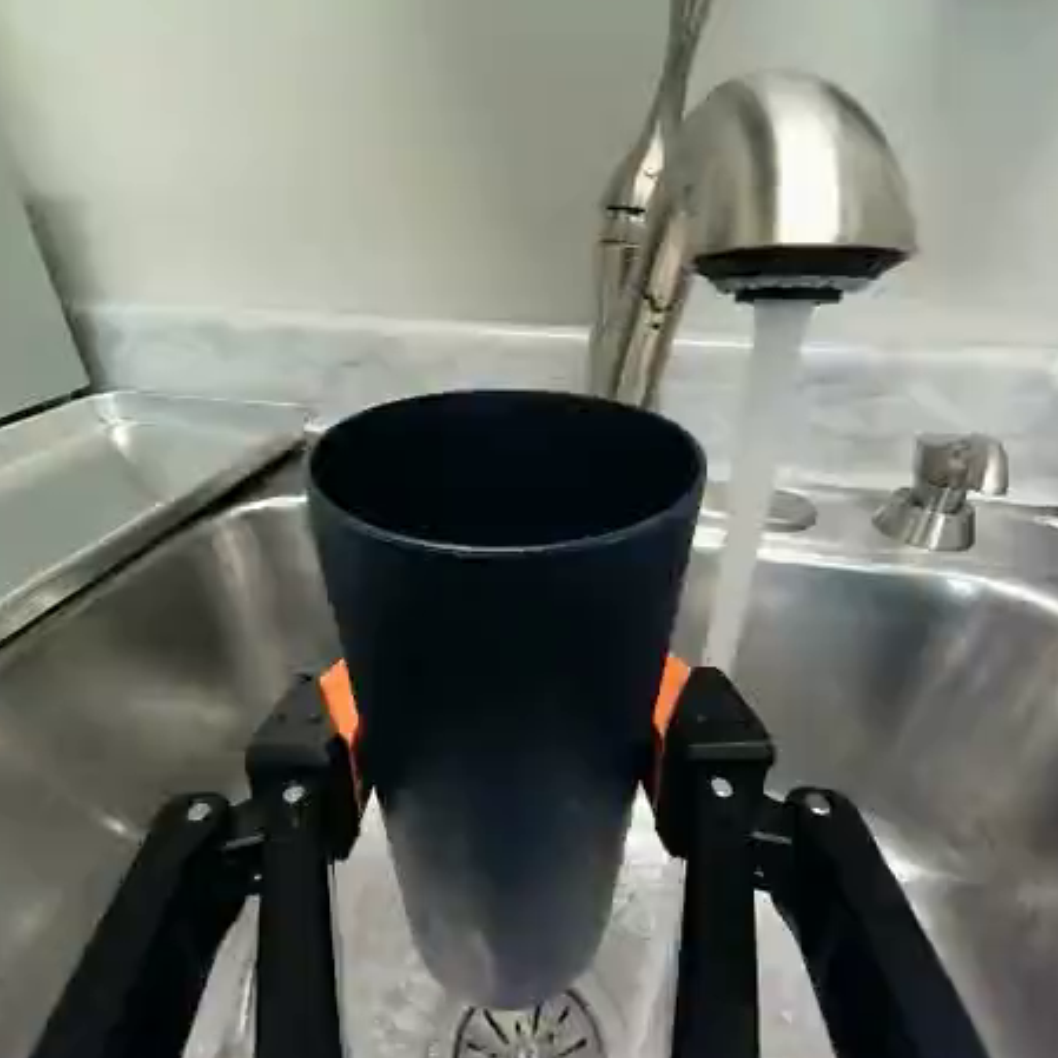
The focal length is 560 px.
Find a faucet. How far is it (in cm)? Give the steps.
Pixel: (929, 514)
Edges: (916, 548), (979, 434)
Apparent size = √((979 - 916)² + (548 - 434)²) = 130 px
Real size ≈ 7.0 cm
Distance = focal length · real size / apparent size = 560 · 7.0 / 130 = 30.2 cm
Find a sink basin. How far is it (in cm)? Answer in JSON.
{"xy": [1016, 701], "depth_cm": 29.7}
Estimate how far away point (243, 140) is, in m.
0.429
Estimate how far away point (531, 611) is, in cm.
8.2
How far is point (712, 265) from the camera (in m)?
0.136
